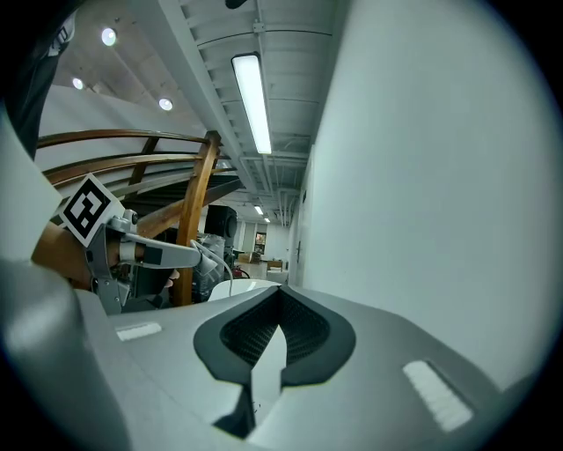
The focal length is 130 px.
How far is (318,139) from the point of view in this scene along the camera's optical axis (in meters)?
1.068

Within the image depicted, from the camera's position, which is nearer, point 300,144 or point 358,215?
point 358,215

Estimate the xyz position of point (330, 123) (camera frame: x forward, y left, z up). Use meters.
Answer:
(0.705, -0.325, 0.627)

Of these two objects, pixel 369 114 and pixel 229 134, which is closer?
pixel 369 114

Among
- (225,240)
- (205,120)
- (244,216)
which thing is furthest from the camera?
(244,216)

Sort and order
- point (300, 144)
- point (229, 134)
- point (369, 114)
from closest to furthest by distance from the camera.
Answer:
point (369, 114) → point (229, 134) → point (300, 144)

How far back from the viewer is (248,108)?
96.0 cm

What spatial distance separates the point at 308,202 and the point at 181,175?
1.324m

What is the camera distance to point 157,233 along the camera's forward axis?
0.924 m

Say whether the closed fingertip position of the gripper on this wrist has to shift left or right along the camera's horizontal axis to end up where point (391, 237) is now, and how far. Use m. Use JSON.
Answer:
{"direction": "right", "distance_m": 0.241}

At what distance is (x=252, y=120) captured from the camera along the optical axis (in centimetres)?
109.3

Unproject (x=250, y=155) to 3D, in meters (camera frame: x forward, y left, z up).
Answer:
(2.176, 0.516, 1.174)

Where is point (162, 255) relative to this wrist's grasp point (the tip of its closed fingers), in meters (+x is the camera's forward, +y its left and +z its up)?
(0.018, 0.132, 0.014)

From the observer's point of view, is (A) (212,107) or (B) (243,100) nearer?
(B) (243,100)

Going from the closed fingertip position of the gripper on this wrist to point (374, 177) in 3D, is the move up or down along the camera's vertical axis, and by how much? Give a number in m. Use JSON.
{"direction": "up", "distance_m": 0.172}

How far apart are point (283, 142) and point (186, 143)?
200.5 centimetres

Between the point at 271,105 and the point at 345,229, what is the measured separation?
5.077 feet

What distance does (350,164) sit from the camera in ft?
1.463

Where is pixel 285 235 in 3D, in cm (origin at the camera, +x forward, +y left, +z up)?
(387.9, -17.5, -40.5)

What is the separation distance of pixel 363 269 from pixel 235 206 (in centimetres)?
366.6

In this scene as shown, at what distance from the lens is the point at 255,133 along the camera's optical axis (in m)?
1.274

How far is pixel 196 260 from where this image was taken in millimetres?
160

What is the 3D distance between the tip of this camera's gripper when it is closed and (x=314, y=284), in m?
0.798

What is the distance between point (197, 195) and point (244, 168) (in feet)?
3.951

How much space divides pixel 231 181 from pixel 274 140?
45.86 inches

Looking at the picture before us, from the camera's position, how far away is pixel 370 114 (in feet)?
0.928

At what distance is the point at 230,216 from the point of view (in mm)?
2675
